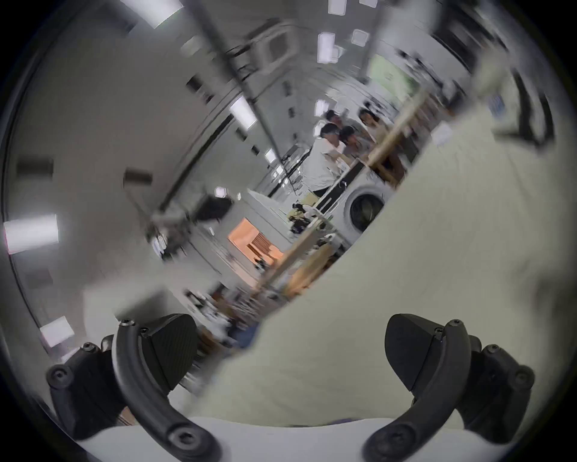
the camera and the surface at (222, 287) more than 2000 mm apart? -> yes
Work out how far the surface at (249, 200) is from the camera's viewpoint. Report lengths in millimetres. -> 6333 mm
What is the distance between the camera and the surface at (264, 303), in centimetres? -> 381.5 cm
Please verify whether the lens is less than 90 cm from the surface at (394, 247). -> yes
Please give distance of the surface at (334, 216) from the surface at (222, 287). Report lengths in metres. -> 5.140 m
